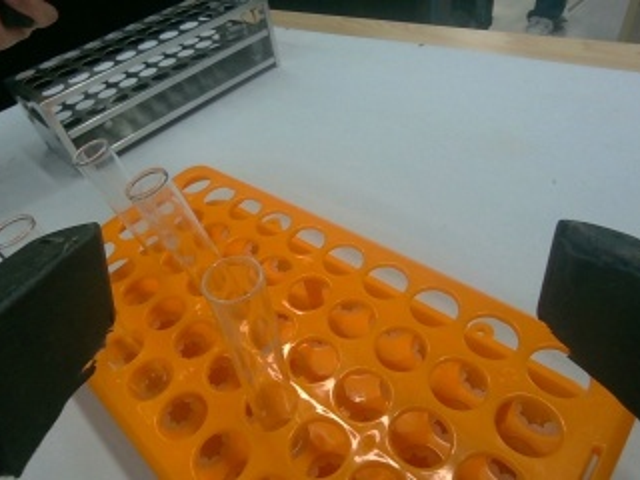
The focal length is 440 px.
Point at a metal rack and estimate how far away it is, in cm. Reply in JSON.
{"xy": [107, 93], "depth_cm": 38.2}
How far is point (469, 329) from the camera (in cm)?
15.7
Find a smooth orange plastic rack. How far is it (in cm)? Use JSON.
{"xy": [443, 395], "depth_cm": 14.6}
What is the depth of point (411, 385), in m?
0.146
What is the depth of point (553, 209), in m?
0.255
